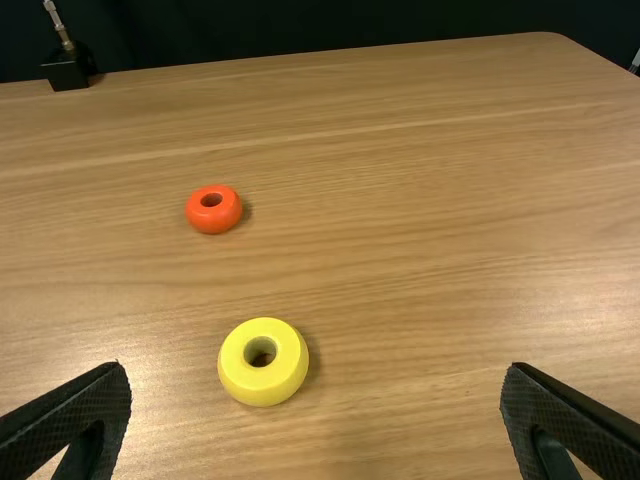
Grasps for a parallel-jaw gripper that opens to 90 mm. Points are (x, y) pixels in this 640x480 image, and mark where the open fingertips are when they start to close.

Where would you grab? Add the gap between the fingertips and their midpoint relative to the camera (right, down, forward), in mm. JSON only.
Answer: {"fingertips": [[204, 389], [324, 349]], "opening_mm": 69, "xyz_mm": [-26, 71, 216]}

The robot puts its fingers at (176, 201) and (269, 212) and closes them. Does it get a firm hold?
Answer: Yes

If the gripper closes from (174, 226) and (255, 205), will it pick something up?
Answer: Yes

